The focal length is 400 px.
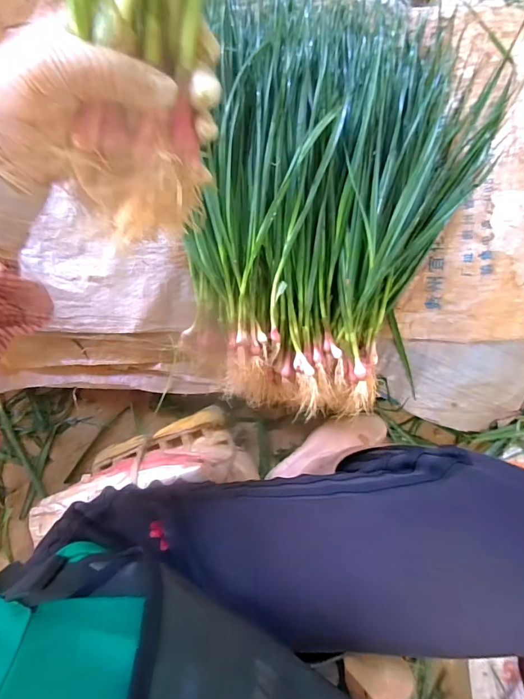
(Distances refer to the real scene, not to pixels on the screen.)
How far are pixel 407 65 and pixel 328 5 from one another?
15.6 centimetres

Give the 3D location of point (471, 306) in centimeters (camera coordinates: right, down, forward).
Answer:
(34.1, -7.1, 65.5)

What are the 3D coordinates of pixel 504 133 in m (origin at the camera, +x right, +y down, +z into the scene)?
(0.375, -0.335, 0.619)

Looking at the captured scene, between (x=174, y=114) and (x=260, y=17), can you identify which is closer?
(x=174, y=114)

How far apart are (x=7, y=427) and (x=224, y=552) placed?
463 millimetres

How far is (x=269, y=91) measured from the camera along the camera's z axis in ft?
1.80

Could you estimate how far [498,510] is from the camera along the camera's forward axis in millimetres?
269

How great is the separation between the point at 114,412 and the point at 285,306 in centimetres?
32.6

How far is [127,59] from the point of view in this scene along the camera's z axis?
7.73 inches

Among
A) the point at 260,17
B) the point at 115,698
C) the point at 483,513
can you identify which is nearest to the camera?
the point at 115,698

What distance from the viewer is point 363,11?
0.64 m

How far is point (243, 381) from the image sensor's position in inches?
23.15

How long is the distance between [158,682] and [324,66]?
66.6 centimetres

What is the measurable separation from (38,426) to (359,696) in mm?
629

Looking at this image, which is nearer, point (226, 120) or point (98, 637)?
point (98, 637)

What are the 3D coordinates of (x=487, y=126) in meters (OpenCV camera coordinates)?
(0.354, -0.351, 0.629)

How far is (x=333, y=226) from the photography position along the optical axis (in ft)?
1.91

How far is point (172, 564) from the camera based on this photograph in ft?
1.08

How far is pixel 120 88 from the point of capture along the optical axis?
20.1cm

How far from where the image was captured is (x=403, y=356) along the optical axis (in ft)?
2.23

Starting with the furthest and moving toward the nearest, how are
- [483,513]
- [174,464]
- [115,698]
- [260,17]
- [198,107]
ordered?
[260,17] → [174,464] → [483,513] → [198,107] → [115,698]

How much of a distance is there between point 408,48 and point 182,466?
71.6 centimetres
